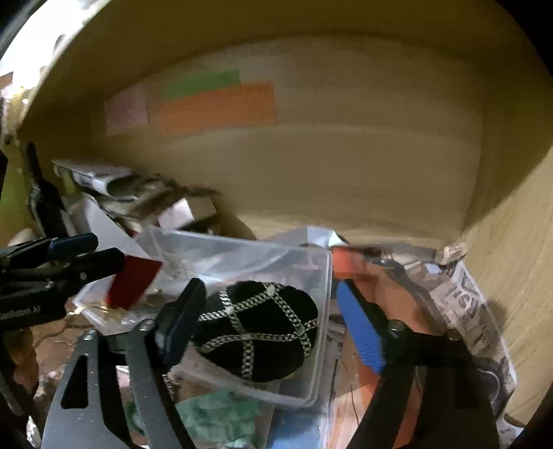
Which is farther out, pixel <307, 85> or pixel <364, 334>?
pixel <307, 85>

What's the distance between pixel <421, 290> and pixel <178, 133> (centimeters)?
45.5 cm

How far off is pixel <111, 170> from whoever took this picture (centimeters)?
28.2 cm

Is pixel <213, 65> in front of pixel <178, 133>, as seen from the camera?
yes

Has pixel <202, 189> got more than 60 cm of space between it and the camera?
no

